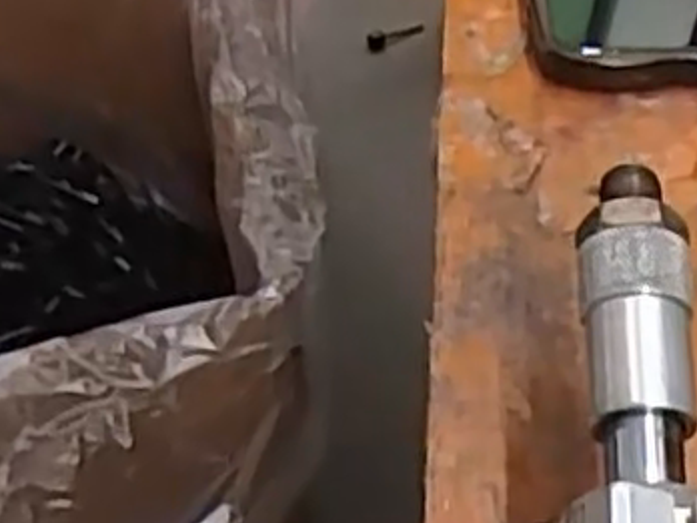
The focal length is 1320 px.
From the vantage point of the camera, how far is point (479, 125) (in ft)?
1.251

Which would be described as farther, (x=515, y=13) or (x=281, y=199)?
(x=281, y=199)

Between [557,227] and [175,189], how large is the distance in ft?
2.074

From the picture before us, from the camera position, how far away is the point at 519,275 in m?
0.354

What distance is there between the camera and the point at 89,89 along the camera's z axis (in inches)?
33.65

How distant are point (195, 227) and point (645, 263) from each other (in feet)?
2.438

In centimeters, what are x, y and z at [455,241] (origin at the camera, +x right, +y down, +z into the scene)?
(3.0, -0.6, 35.9)

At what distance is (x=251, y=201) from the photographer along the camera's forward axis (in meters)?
0.686

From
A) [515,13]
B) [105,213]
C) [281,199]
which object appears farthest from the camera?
[105,213]

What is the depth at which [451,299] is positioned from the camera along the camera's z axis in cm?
35.0

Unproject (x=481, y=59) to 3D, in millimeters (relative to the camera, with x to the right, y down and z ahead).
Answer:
(40, -61, 394)

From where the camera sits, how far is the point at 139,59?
84.3 cm

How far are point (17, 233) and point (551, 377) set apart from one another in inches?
25.44

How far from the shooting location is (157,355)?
25.05 inches

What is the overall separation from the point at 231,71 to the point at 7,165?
24.9 centimetres

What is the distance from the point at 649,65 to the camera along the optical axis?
38.0 cm

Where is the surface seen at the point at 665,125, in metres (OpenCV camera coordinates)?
(0.093, -0.040, 0.375)

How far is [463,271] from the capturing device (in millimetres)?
354

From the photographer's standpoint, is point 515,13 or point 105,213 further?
point 105,213

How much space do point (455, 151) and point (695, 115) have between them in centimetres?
7.2

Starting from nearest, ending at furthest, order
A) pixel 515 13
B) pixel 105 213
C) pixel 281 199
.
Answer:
1. pixel 515 13
2. pixel 281 199
3. pixel 105 213

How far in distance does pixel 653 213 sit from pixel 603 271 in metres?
0.017
